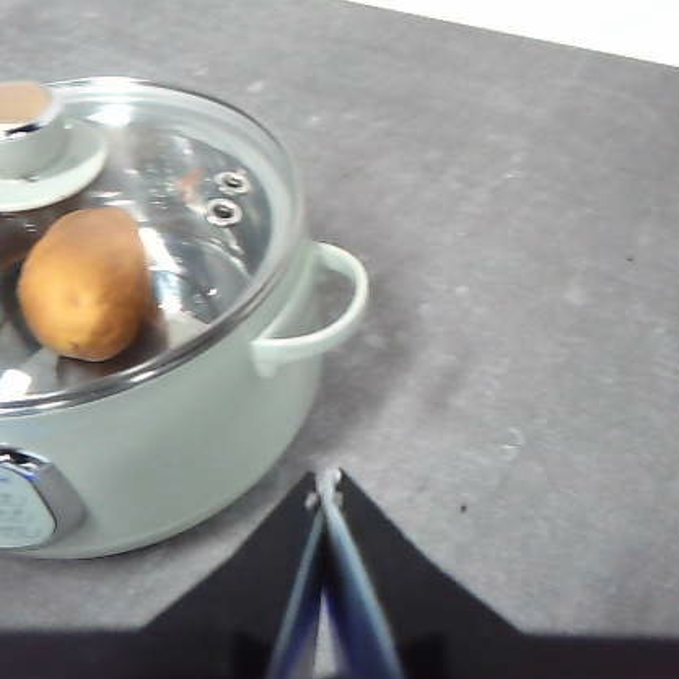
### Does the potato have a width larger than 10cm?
No.

